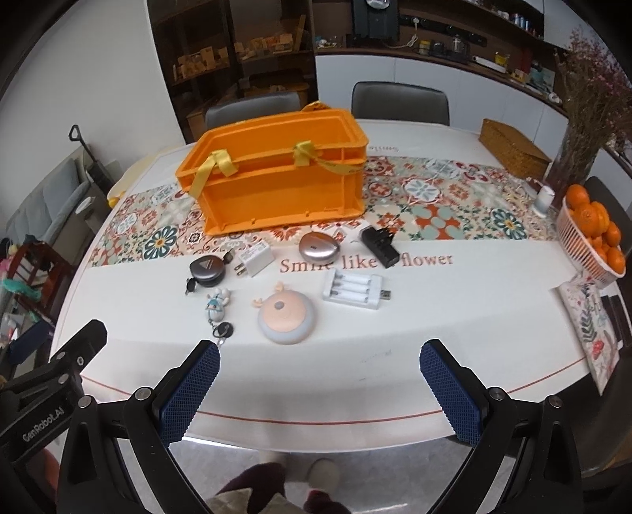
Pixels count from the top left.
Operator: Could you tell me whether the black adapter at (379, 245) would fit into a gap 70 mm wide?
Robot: yes
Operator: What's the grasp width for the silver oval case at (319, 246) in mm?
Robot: 62
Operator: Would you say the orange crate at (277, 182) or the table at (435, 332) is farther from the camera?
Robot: orange crate
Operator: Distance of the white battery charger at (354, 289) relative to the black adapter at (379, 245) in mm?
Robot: 78
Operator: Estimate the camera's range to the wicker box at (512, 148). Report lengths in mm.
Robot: 472
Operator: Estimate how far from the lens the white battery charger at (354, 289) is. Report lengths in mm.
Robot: 330
